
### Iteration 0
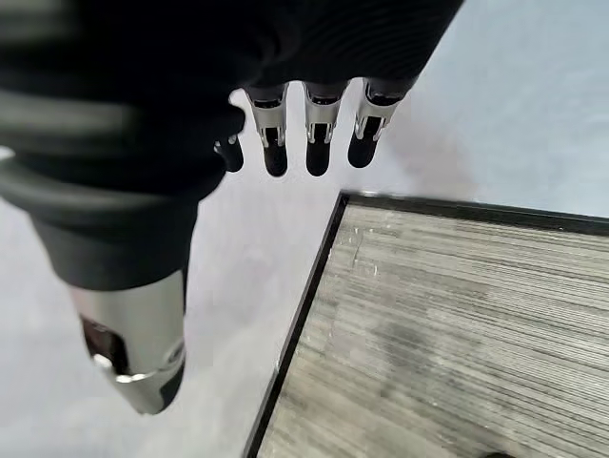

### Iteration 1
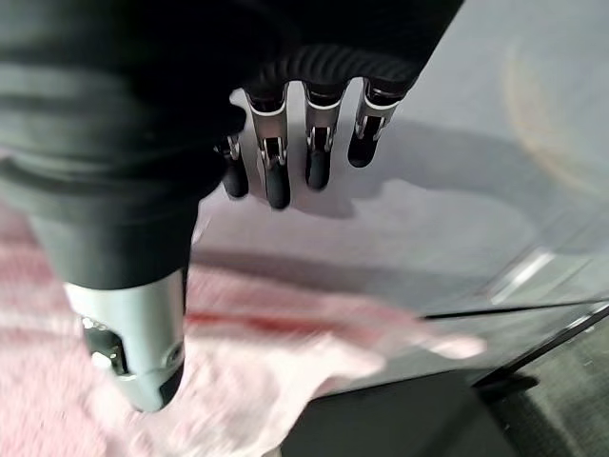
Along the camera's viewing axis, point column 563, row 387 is 68.0 cm out.
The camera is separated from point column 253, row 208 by 18.5 cm.
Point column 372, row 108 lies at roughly 12.2 cm from the camera.
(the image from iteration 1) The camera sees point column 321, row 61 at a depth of 7.2 cm.
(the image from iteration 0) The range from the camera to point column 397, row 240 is 72.5 cm.
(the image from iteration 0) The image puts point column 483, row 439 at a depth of 53.4 cm.
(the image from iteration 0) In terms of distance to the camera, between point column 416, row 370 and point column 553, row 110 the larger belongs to point column 416, row 370.
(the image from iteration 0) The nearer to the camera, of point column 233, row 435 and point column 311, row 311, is point column 233, row 435.
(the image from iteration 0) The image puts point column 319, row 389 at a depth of 67.8 cm.
